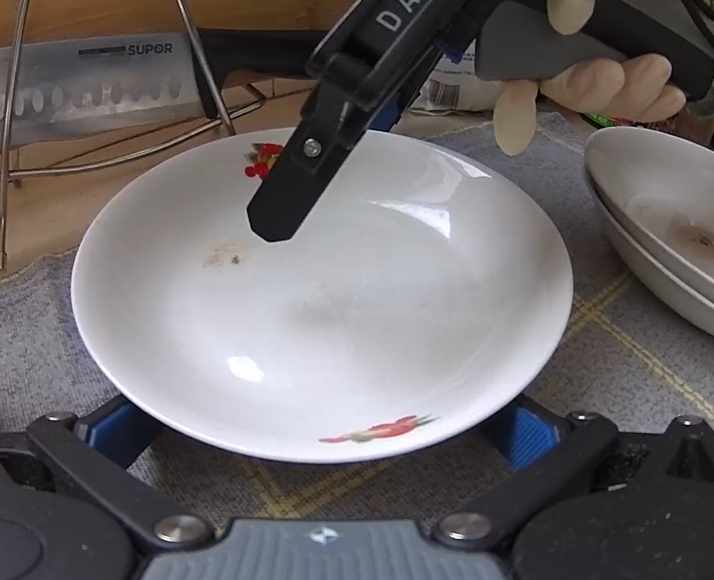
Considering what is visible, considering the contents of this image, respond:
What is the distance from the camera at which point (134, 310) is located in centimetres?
14.4

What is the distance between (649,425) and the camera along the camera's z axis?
0.473 feet

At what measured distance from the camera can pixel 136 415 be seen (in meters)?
0.112

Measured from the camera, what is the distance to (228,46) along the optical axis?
0.698 feet

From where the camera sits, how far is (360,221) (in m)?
0.203

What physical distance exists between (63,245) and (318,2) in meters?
0.197

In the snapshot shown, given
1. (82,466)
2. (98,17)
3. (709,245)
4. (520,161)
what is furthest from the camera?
(520,161)

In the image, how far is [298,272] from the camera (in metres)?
0.180

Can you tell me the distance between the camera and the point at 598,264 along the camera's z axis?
214mm

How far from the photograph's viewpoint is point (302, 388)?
143 mm

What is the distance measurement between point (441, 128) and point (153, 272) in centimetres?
23.6

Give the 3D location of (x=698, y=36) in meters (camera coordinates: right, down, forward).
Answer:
(0.134, -0.095, 0.134)

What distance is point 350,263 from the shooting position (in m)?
0.185

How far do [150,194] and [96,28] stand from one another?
0.315 feet

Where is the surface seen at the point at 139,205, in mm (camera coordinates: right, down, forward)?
(-83, -32, 172)

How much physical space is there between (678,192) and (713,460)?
0.842ft

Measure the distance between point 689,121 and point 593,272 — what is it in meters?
0.282

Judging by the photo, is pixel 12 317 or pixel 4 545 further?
pixel 12 317

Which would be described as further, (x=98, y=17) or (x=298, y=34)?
(x=298, y=34)

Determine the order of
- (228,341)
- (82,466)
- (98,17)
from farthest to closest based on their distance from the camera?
(98,17) > (228,341) > (82,466)

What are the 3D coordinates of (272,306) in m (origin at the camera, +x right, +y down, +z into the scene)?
(-0.029, 0.006, 0.167)

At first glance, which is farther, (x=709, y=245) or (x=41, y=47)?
(x=709, y=245)

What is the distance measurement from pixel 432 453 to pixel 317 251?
9.0 centimetres
